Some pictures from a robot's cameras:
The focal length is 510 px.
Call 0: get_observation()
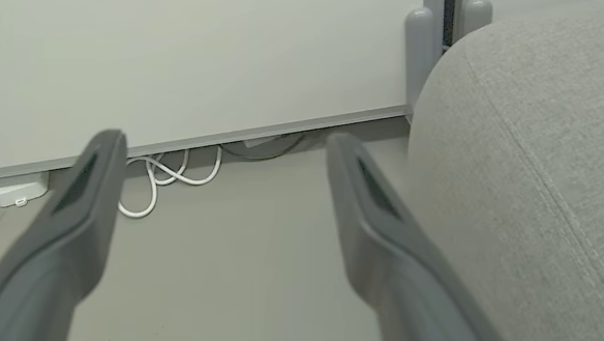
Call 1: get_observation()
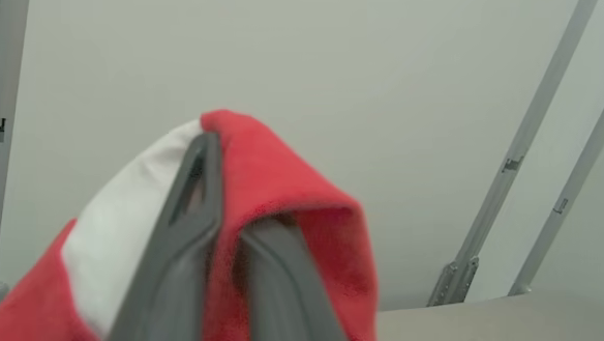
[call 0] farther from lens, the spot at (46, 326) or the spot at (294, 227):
the spot at (294, 227)
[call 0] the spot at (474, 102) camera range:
40 cm
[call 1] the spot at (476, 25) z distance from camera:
95 cm
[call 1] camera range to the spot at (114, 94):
65 cm
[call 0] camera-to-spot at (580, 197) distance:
29 cm
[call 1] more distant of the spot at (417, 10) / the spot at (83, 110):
the spot at (417, 10)
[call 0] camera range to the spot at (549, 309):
28 cm
